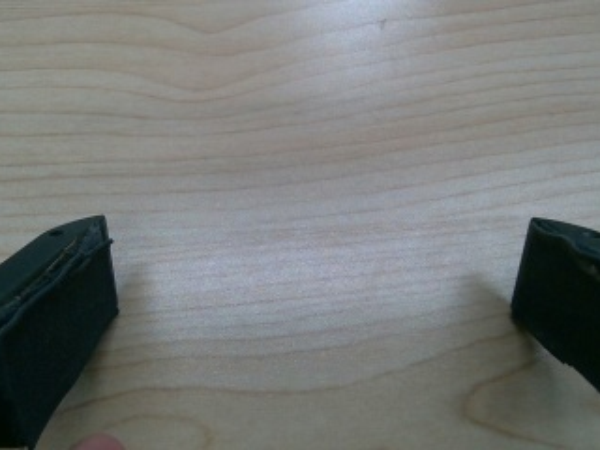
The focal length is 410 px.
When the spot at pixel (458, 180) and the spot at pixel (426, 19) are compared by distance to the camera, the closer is the spot at pixel (458, 180).
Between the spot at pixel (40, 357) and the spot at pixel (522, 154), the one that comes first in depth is the spot at pixel (40, 357).
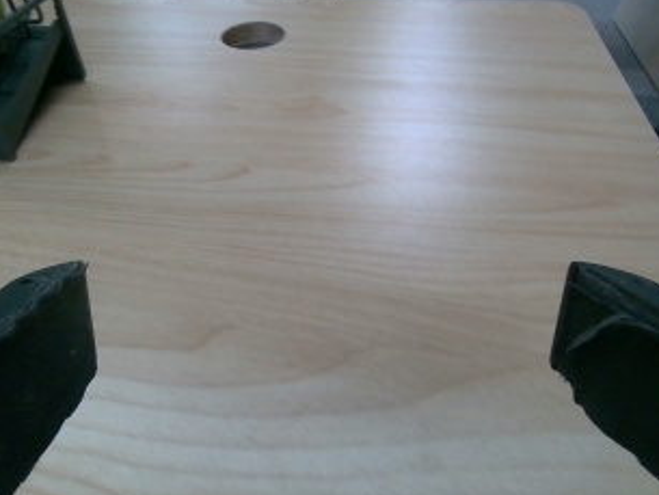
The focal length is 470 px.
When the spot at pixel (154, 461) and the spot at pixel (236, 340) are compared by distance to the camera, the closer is the spot at pixel (154, 461).
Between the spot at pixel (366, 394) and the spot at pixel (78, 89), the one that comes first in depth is the spot at pixel (366, 394).
